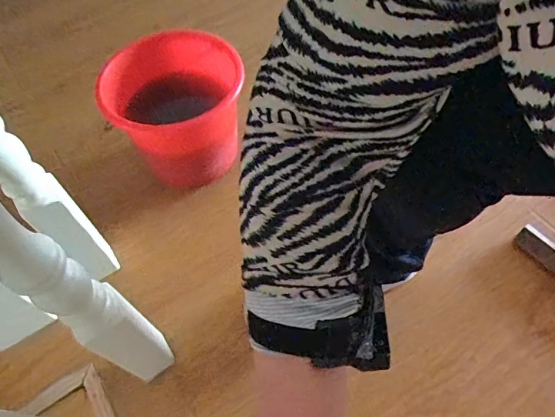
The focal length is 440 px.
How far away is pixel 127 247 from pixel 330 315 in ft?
1.663

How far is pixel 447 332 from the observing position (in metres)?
0.630

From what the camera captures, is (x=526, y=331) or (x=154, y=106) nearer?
(x=526, y=331)

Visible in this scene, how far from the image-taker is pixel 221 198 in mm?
740

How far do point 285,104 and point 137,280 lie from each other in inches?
20.15

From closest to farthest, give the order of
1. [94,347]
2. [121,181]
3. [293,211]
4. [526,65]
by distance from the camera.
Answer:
[526,65]
[293,211]
[94,347]
[121,181]

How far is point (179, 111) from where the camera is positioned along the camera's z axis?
84.7 centimetres

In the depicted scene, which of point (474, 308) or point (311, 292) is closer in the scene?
point (311, 292)

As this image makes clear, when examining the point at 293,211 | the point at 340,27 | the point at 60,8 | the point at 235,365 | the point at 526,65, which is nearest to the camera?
the point at 526,65

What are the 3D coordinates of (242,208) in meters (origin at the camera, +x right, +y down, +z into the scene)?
(-0.024, 0.000, 0.306)

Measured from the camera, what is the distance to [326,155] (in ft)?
0.904

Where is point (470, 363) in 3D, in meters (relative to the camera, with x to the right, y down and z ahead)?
(0.263, 0.212, 0.605)

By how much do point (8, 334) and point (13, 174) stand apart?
0.940 feet

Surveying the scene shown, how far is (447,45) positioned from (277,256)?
0.159 metres

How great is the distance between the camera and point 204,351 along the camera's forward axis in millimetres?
625

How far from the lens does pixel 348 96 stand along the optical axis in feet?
0.785

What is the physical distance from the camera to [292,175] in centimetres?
27.5

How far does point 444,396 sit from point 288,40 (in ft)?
1.715

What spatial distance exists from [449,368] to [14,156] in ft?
1.953

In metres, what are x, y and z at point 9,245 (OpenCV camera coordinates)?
(-0.185, 0.025, 0.305)

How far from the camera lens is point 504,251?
69.1 cm

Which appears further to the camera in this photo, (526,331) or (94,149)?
(94,149)

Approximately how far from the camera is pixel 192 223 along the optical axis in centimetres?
73.4
